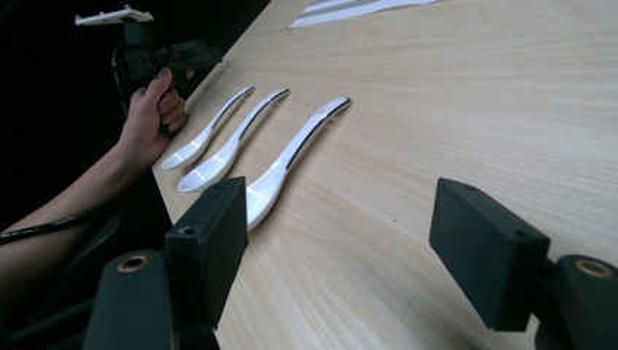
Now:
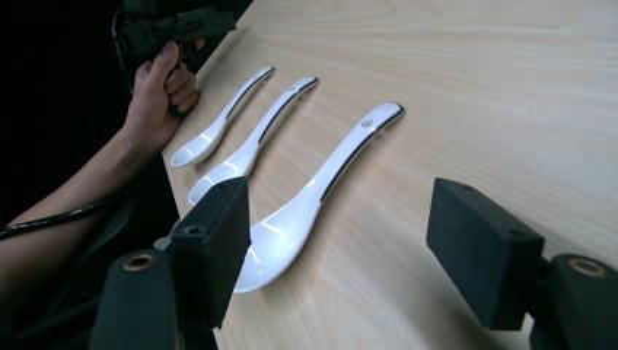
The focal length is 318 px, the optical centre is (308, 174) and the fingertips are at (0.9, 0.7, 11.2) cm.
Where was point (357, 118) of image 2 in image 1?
[315, 111]
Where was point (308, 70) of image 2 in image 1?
[280, 85]
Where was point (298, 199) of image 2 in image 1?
[267, 174]
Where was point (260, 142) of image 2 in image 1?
[240, 139]
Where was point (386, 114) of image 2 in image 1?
[336, 104]
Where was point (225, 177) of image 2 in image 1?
[212, 170]
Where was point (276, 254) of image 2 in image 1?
[253, 210]
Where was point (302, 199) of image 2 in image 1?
[271, 174]
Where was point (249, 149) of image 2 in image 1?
[231, 146]
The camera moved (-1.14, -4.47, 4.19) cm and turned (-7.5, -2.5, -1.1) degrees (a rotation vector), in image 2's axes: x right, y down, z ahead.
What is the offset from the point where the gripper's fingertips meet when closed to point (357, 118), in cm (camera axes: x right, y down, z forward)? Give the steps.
Match in image 1: (315, 111)
Lens distortion: small
Corrected for the turn = (315, 111) rotated by (7.5, 2.5, 1.1) degrees = (331, 66)
Parallax in y = 66 - 118 = -52 px
Pixels from centre = 66 - 174 = -108 px
Depth = (focal length * move down - pixels from centre * move ahead) / parallax = (318 * (-4.47) - (-108) * 4.19) / (-52) = (-1421.46 - (-452.52)) / (-52) = -968.94 / (-52) = 18.6 cm
Right of the camera = (x - centre x) * depth / focal length = (357 - 308) * 18.6 / 318 = 2.9 cm
Down from the camera = (y - centre y) * depth / focal length = (118 - 174) * 18.6 / 318 = -3.3 cm
Offset = (right, down, depth) - fingertips = (2.9, -3.3, 18.6) - (0.9, 0.7, 11.2) = (2.0, -4.0, 7.4) cm
Between the fingers? no
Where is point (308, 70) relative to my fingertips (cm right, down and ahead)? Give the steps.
Match in image 1: (280, 85)
Lens distortion: small
Corrected for the turn = (280, 85) rotated by (7.5, 2.5, 1.1) degrees = (295, 38)
Parallax in y = 38 - 70 = -32 px
Pixels from centre = 38 - 174 = -136 px
Depth = (focal length * move down - pixels from centre * move ahead) / parallax = (318 * (-4.47) - (-136) * 4.19) / (-32) = (-1421.46 - (-569.84)) / (-32) = -851.62 / (-32) = 26.6 cm
Right of the camera = (x - centre x) * depth / focal length = (308 - 308) * 26.6 / 318 = 0.0 cm
Down from the camera = (y - centre y) * depth / focal length = (70 - 174) * 26.6 / 318 = -8.7 cm
Offset = (right, down, depth) - fingertips = (0.0, -8.7, 26.6) - (0.9, 0.7, 11.2) = (-0.9, -9.4, 15.4) cm
Between the fingers? no
